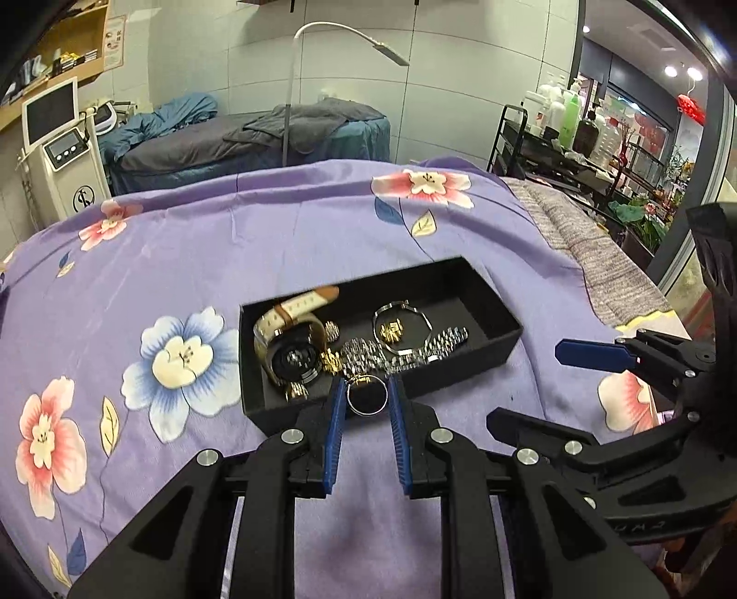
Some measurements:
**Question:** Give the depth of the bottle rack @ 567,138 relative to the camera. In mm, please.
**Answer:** 597 millimeters

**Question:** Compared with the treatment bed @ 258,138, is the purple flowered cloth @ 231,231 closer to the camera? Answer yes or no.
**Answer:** Yes

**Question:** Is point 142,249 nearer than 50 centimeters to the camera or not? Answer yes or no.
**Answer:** Yes

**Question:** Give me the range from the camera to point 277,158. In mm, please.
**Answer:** 743 millimeters

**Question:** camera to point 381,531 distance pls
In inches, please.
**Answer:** 5.1 inches

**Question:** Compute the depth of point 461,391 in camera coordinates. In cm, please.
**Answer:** 19.4 centimeters

